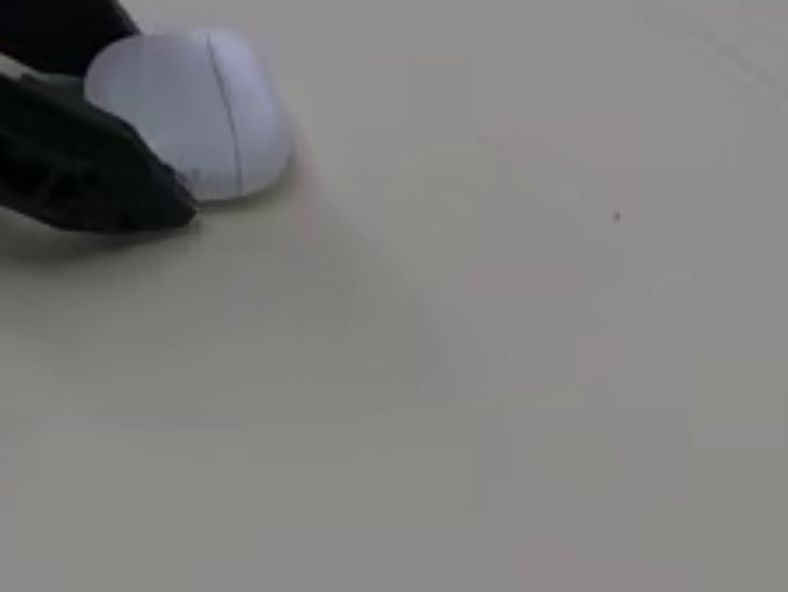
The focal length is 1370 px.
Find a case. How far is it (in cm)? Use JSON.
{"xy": [194, 106], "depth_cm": 31.3}
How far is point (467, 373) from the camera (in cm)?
28.2
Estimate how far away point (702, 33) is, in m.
0.378
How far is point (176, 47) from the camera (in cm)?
32.2
